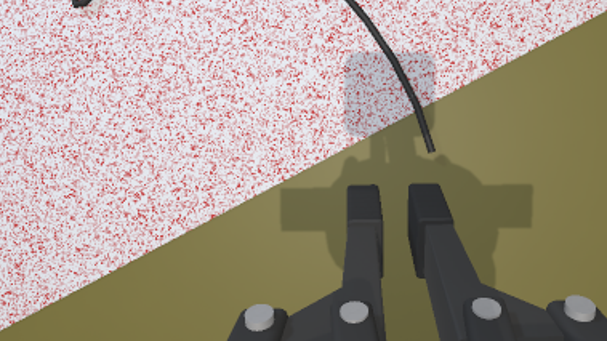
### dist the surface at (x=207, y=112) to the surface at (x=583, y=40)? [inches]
10.9

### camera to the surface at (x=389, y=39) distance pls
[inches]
13.7

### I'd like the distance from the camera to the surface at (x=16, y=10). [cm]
39.0

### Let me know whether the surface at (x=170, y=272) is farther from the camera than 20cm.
yes

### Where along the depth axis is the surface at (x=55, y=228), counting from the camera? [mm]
398

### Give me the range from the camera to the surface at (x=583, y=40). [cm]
32.6

